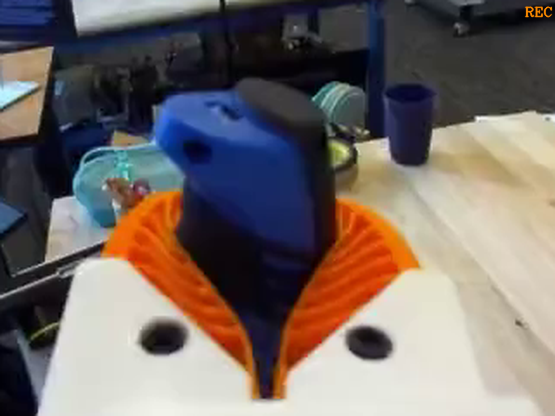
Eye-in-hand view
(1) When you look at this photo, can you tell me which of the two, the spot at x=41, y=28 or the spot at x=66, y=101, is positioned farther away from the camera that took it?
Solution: The spot at x=66, y=101
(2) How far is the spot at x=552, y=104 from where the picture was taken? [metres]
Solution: 2.91 m
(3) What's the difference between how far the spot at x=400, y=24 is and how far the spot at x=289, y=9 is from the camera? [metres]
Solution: 1.77 m
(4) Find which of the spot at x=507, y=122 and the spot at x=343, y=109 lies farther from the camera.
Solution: The spot at x=343, y=109
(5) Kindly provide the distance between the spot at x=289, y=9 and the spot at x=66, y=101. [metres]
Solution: 1.10 m
